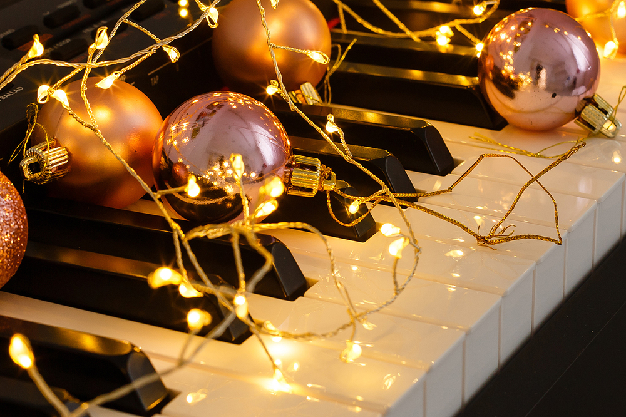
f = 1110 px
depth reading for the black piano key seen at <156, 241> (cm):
25.7
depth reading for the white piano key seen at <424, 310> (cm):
24.2
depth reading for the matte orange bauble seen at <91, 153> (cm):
26.8
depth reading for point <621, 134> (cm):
31.3
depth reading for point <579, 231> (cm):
27.4
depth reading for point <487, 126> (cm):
32.6
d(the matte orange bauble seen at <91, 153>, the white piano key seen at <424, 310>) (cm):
9.0
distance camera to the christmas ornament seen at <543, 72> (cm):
30.8
